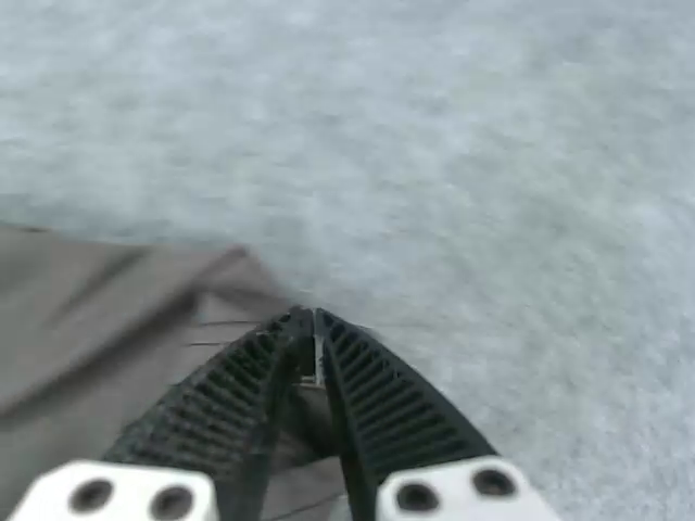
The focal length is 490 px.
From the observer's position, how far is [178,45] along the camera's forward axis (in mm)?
179

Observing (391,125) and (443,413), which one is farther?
(391,125)

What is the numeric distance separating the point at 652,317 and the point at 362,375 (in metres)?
0.186

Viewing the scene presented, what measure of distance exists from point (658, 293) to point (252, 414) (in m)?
0.212

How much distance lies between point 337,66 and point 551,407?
174 millimetres

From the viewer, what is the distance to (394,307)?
204 mm

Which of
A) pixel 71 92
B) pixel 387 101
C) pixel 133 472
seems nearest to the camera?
pixel 133 472

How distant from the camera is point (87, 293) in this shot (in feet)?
0.555

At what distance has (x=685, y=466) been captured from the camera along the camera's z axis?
241mm

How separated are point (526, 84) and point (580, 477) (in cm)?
17.9

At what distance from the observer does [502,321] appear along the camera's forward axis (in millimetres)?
214

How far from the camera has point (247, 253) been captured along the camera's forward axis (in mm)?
187

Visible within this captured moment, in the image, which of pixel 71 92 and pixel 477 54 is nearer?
pixel 71 92

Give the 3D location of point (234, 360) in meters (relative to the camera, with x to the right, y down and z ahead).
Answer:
(-0.023, 0.023, 0.107)

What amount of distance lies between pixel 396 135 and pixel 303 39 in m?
0.051

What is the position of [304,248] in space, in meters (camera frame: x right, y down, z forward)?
(-0.015, -0.002, 0.195)

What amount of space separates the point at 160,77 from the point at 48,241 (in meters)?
0.069

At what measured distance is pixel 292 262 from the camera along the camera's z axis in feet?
0.637

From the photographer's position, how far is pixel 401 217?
0.660 ft

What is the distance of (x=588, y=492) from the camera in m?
0.231

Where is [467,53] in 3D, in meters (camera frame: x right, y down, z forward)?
(0.051, -0.081, 0.200)

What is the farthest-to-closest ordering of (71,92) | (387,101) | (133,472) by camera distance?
(387,101) > (71,92) > (133,472)

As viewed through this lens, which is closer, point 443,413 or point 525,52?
point 443,413
